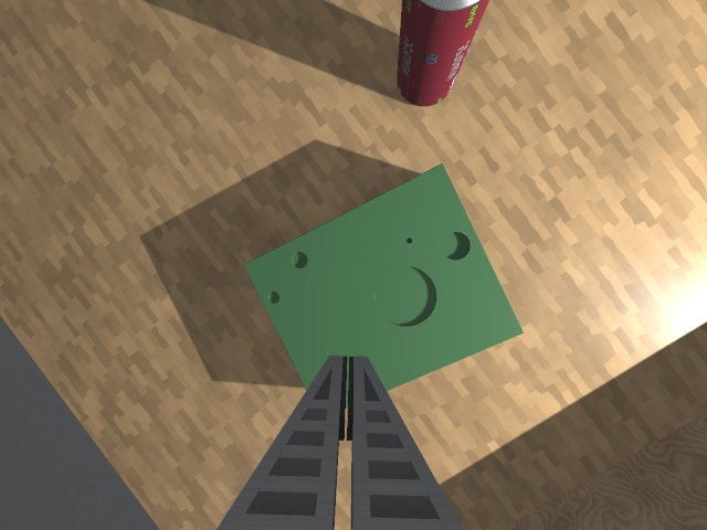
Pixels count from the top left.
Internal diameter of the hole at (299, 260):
14 millimeters
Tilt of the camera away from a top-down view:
7 degrees
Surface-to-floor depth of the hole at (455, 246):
4 millimeters
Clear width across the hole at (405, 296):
50 millimeters
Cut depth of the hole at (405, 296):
3 millimeters
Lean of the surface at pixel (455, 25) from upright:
0 degrees
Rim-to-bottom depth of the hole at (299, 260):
4 millimeters
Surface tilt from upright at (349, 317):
90 degrees
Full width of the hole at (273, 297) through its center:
10 millimeters
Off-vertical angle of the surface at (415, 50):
0 degrees
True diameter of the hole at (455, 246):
23 millimeters
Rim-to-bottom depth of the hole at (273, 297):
3 millimeters
